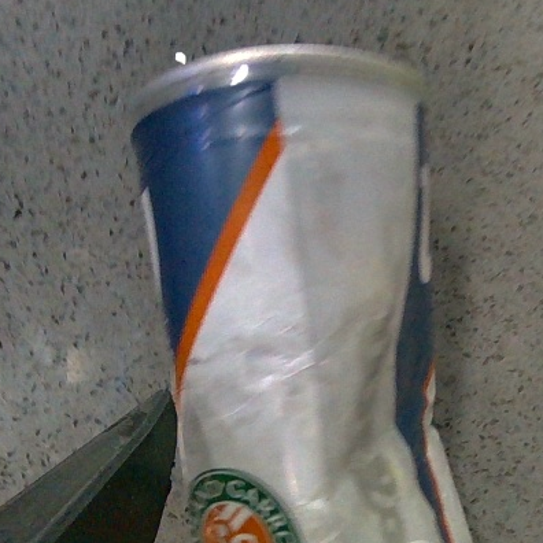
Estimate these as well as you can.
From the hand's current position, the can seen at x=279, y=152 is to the left.
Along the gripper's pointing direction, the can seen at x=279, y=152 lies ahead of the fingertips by 0.7 inches.
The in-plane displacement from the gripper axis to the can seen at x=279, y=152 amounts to 0.8 inches to the left and 1.7 inches up.
